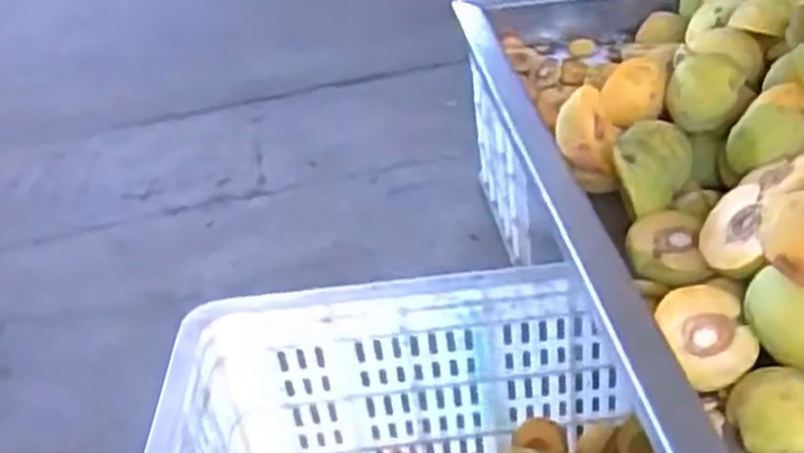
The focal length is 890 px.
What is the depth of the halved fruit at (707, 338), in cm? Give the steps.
Edge pixels: (681, 287), (733, 385)
Real size ≈ 6.2 cm
Size in pixels = √((733 − 681)² + (385 − 287)²) = 111 px
Depth = focal length × real size / size in pixels = 890 × 6.2 / 111 = 49.7 cm
